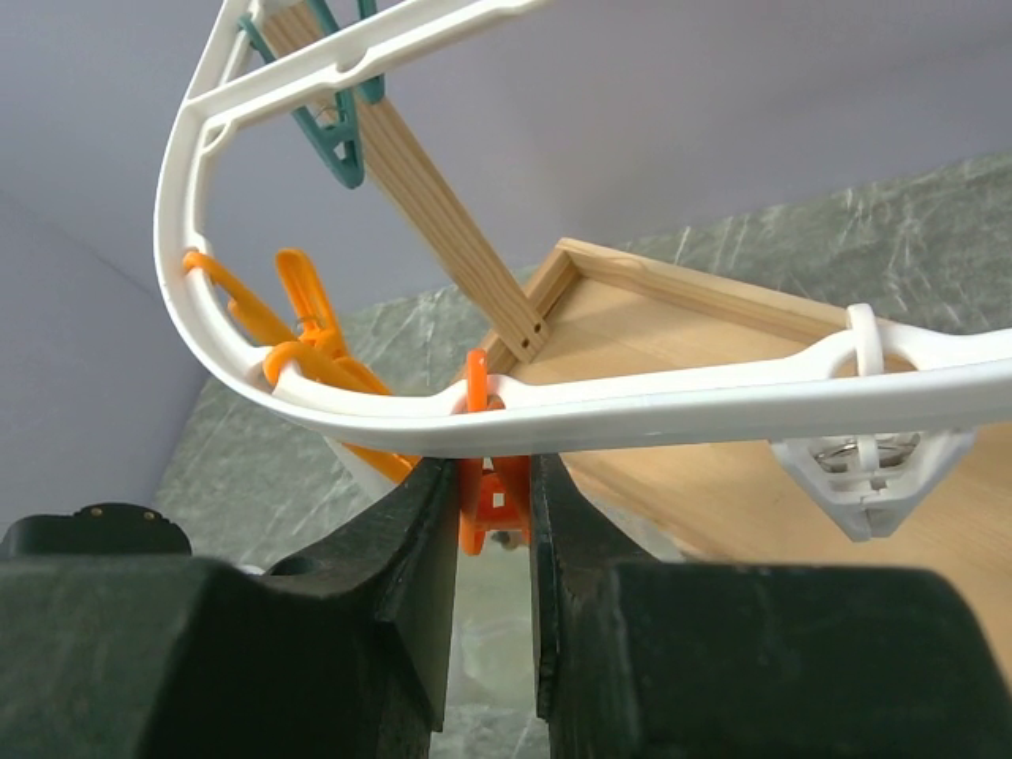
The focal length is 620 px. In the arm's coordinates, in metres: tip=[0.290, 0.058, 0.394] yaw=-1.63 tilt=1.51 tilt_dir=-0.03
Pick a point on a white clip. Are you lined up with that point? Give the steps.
White clip: at (865, 481)
Going straight down, the gripper lands at: (771, 694)
Error right in the image ≈ 0.074 m
Error up in the image ≈ -0.023 m, after correcting for the viewing angle (in raw pixels, the point is above the landing spot)
Image right, in the arm's axes = (cos(yaw), sin(yaw)) = (cos(-1.63), sin(-1.63)) = (-0.059, -0.998)
Image up, in the arm's axes = (-sin(yaw), cos(yaw)) = (0.998, -0.059)
Move = error right × image right + error up × image up = 0.074 × (-0.059, -0.998) + (-0.023) × (0.998, -0.059) = (-0.027, -0.072) m
Target = tip + move = (0.290, 0.058) + (-0.027, -0.072) = (0.263, -0.014) m
Length of the move = √((-0.027)² + (-0.072)²) = 0.077 m
Lined up (within 0.02 m)? 0.077 ≥ 0.02, so no
